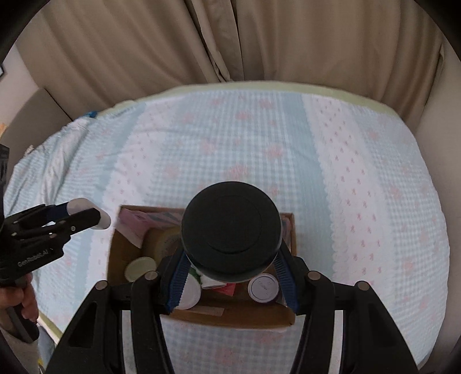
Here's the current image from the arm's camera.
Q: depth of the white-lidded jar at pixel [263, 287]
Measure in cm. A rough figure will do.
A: 26
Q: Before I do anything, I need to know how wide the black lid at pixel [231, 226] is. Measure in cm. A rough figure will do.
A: 5
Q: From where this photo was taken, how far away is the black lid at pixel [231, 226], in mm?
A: 85
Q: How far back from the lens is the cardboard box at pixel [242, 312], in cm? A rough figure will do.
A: 23
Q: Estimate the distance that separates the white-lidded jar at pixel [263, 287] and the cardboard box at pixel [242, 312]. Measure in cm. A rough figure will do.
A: 5
